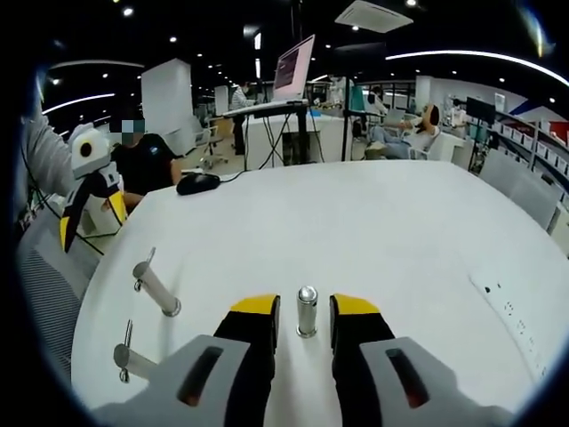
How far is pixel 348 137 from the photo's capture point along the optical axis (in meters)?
1.851

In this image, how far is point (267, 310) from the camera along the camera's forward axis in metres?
0.089

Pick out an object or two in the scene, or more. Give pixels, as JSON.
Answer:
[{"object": "white power strip", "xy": [517, 313]}]

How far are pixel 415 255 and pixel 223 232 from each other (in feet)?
0.898

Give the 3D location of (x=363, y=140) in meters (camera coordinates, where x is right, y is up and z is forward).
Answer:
(1.224, 1.357, 3.095)

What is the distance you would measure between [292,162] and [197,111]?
157.99 inches

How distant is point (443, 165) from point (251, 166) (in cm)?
177.4

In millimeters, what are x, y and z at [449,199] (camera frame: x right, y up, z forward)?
(366, 35, 339)

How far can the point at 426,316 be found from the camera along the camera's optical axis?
13.7 cm

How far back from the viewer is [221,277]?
0.194 meters

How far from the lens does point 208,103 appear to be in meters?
4.410

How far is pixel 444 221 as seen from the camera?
0.270m

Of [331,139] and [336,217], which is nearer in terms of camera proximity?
[336,217]

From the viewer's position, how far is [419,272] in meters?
0.186

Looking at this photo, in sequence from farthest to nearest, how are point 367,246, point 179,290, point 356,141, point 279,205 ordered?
point 356,141 > point 279,205 > point 367,246 > point 179,290

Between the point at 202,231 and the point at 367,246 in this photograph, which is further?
the point at 202,231

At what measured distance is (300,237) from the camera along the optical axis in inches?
9.92

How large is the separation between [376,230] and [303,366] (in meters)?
0.208
